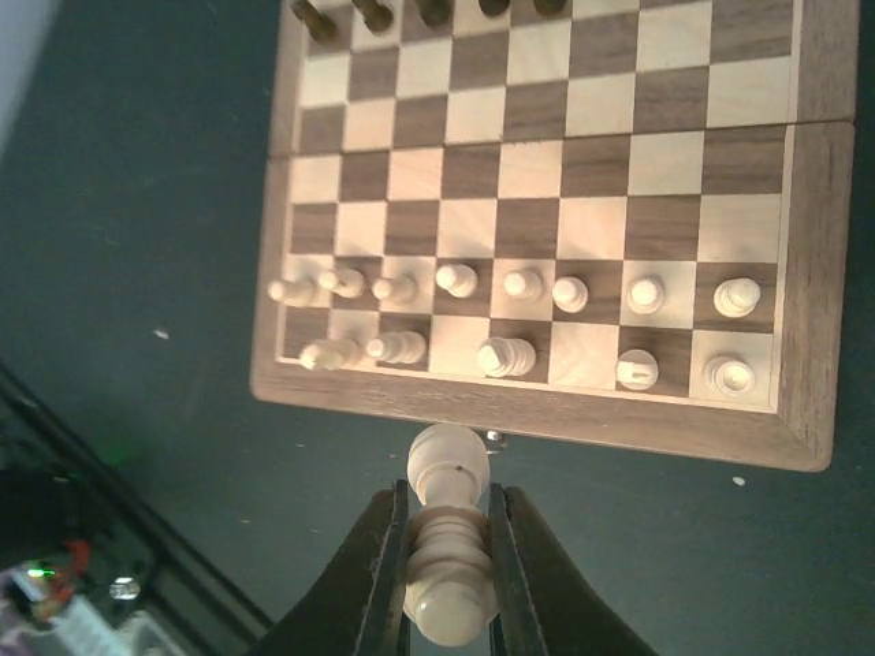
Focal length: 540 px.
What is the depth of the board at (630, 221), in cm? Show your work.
Real size ≈ 28.7 cm
Endpoints: (266, 196), (842, 236)
Size in pixels = √((842 − 266)² + (236 − 196)²) = 577 px
Distance = focal length × real size ÷ size in pixels = 540 × 28.7 ÷ 577 = 26.9 cm
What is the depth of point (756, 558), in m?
0.24
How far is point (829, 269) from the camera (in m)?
0.21
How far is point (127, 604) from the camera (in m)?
0.37
